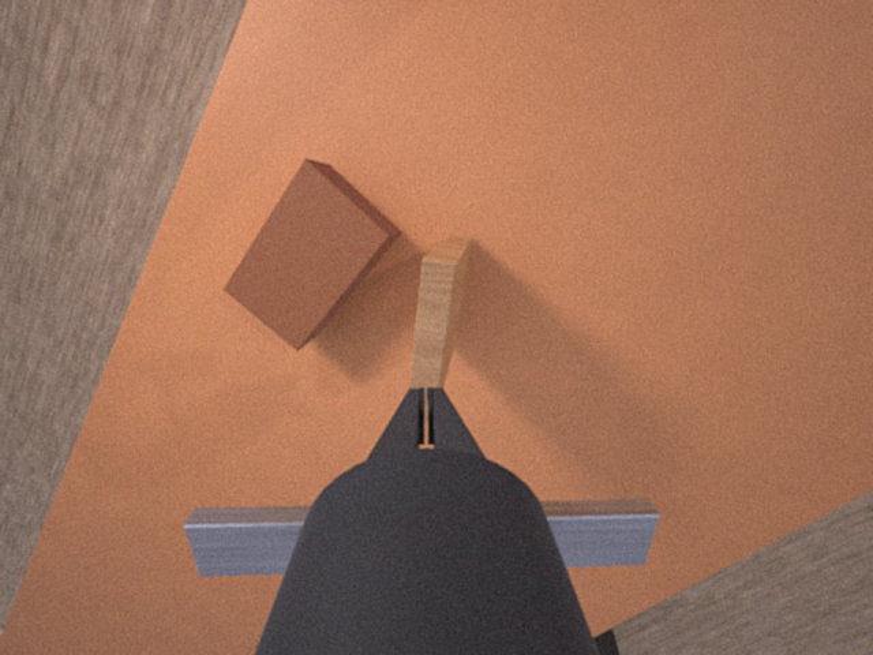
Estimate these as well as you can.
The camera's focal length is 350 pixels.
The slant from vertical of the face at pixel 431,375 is 89°.
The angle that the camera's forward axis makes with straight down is 21°.
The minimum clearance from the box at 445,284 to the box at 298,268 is 4.7 cm.
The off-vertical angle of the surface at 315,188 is 90°.
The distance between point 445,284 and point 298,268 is 18.0 cm.
